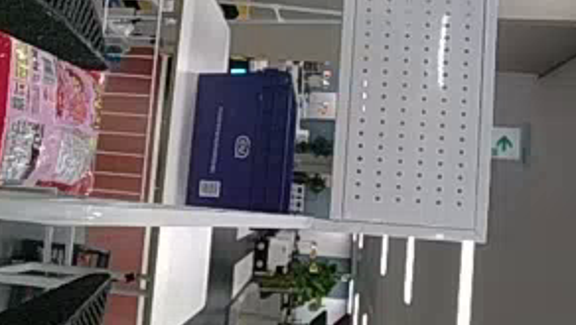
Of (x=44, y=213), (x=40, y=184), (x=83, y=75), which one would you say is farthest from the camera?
(x=83, y=75)

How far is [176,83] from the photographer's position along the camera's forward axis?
1295 millimetres

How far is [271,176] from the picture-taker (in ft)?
4.588

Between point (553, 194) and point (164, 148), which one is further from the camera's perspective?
point (553, 194)

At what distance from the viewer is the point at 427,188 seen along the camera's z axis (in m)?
0.518

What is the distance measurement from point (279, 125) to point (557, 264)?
7.074ft

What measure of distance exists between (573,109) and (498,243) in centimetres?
125.1

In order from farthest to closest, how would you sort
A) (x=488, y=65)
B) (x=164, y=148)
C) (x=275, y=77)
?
(x=275, y=77), (x=164, y=148), (x=488, y=65)

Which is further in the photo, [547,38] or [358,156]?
[547,38]

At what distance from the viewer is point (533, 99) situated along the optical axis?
3069 mm

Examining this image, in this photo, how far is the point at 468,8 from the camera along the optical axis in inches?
21.03

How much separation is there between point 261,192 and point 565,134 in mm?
2164

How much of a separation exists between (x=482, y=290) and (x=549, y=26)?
224.0 centimetres

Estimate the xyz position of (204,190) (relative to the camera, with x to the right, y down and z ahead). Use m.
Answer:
(-0.282, 0.093, 1.428)

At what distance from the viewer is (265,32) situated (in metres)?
2.605

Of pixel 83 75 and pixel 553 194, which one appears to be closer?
pixel 83 75

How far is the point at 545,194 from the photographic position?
2.792 m

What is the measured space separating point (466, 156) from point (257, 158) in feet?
3.117

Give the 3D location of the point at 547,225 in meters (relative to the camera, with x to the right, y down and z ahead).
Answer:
(1.635, 0.400, 2.725)

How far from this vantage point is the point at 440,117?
1.719 ft

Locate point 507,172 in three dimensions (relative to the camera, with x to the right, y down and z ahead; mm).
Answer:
(1623, 74, 3198)

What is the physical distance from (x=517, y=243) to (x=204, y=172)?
2.588m

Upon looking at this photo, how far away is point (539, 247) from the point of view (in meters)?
2.806
